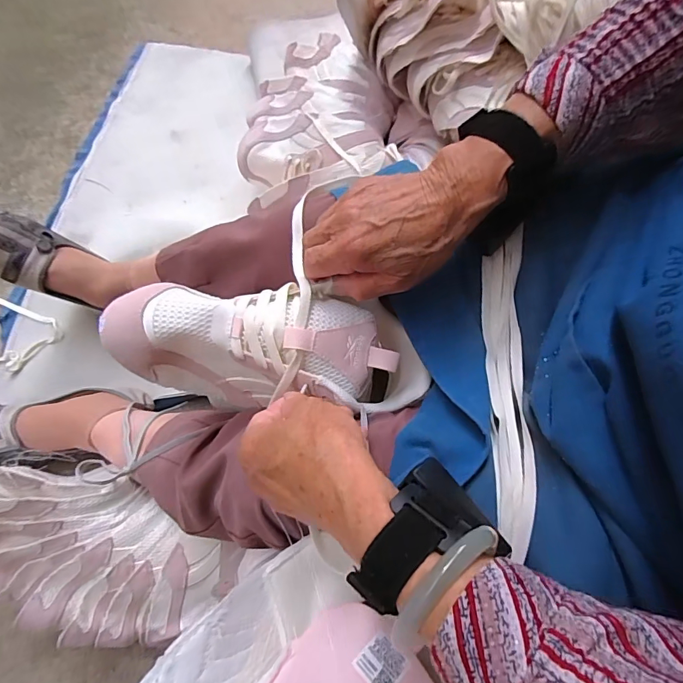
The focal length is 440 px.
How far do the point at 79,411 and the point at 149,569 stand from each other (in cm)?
21.9

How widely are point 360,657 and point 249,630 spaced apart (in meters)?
0.068

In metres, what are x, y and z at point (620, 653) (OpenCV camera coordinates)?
(0.105, 0.117, 0.155)

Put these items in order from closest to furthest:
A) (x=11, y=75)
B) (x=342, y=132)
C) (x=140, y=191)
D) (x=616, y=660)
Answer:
1. (x=616, y=660)
2. (x=342, y=132)
3. (x=140, y=191)
4. (x=11, y=75)

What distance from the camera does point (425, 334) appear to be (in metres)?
0.356

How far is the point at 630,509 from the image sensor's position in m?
0.253

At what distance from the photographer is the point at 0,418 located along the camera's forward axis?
1.885 ft

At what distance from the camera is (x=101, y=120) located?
2.843ft

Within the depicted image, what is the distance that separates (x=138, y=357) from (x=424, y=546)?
236 mm

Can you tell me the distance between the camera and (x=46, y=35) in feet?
3.240

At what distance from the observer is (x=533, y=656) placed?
14.9 centimetres

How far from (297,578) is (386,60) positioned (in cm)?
67.2

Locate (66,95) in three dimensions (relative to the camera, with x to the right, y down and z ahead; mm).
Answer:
(-539, -485, 907)

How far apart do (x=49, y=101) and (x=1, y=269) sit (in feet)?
1.741

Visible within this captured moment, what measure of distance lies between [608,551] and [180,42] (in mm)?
1175

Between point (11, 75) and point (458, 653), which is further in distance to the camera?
point (11, 75)

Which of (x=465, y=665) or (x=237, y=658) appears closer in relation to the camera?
(x=465, y=665)

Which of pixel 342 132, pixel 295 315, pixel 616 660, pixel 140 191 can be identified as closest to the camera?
pixel 616 660

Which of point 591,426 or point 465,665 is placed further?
point 591,426

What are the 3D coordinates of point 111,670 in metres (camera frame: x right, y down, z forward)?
(-0.282, 0.406, 0.542)

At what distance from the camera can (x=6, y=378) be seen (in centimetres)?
68.0

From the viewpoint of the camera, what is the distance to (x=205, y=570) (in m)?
0.463

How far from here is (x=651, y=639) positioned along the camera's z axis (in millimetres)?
165
